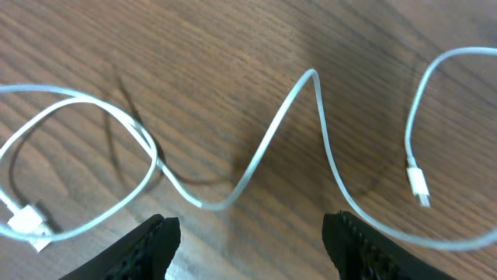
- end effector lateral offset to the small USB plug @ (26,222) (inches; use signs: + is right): -5
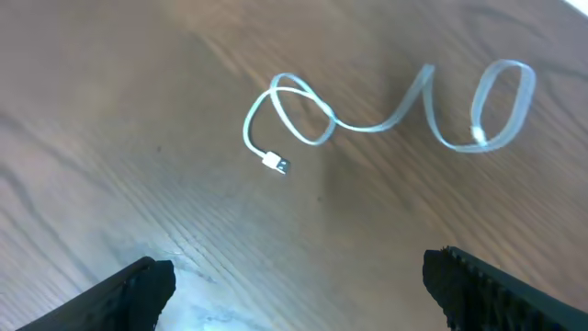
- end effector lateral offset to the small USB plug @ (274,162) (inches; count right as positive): -1
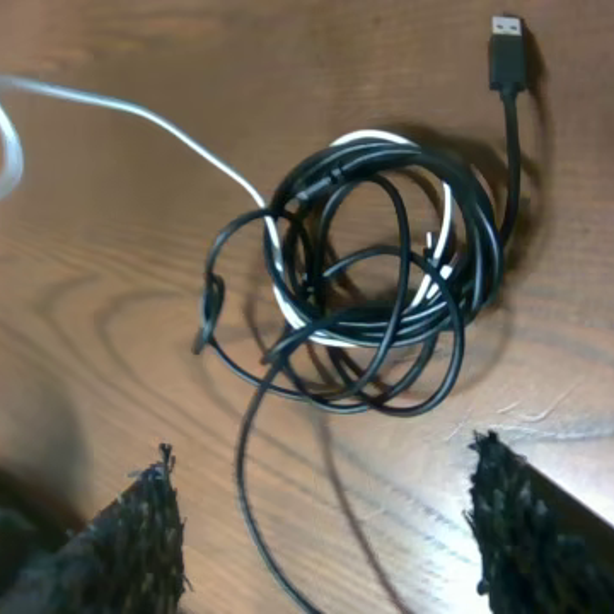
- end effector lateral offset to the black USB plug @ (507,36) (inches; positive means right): 3
